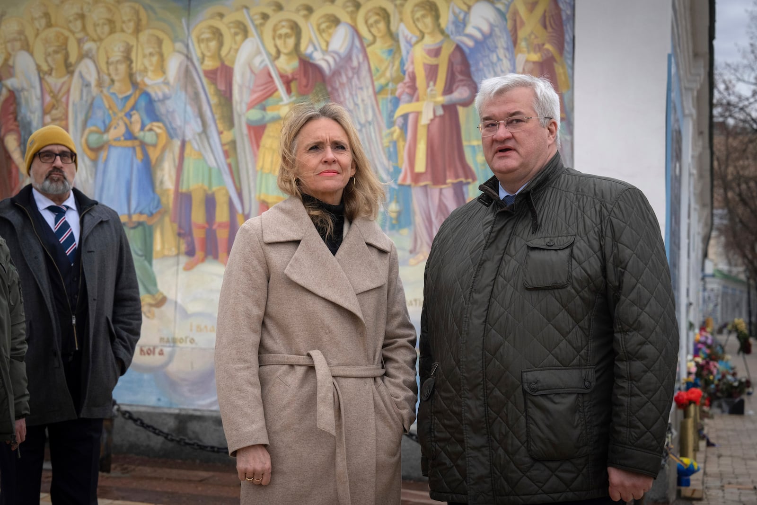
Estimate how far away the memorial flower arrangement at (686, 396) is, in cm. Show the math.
Opposite edges: (674, 400), (702, 393)
Physical size ≈ 24.8 cm
Size in the image = √((702 - 674)² + (400 - 393)²) = 29 px
Focal length ≈ 810 px
Distance from the camera = focal length × physical size / size in the image = 810 × 24.8 / 29 = 692.7 cm
